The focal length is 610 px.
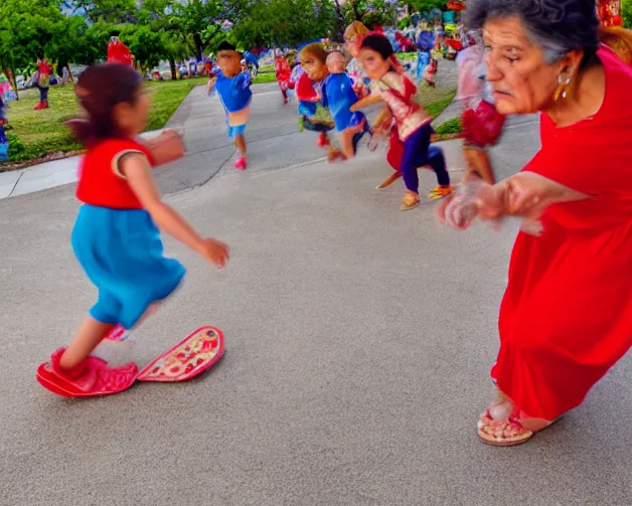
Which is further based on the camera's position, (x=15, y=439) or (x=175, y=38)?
(x=175, y=38)

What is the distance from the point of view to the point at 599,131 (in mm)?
1541

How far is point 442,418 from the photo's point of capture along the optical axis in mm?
2386

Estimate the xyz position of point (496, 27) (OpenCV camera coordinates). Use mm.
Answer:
(471, -588, 1597)

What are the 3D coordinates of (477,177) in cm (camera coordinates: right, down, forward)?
(46, -21, 173)

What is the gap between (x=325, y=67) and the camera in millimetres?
5748

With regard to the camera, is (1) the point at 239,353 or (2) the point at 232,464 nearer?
(2) the point at 232,464

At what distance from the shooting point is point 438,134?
7.55 meters

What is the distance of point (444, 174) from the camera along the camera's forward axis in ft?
16.7

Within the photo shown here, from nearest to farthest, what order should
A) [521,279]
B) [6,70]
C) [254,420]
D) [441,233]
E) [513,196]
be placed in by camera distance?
[513,196] → [521,279] → [254,420] → [441,233] → [6,70]

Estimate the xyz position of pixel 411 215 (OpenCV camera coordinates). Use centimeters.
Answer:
(75, -29, 483)

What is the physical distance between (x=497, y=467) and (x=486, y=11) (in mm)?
1475

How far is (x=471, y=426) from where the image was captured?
234 cm

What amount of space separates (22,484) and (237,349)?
110cm

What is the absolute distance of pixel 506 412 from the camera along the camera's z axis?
2235 millimetres

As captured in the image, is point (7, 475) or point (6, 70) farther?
point (6, 70)

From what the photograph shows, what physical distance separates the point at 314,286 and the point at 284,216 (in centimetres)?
146

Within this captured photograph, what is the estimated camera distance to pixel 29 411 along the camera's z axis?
266 cm

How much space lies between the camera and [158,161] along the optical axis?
252 cm

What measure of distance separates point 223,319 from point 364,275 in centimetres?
95

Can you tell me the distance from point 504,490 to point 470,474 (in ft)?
0.41

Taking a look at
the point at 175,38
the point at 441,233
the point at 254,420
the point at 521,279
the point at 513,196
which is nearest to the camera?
the point at 513,196

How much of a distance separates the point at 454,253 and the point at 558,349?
7.23ft
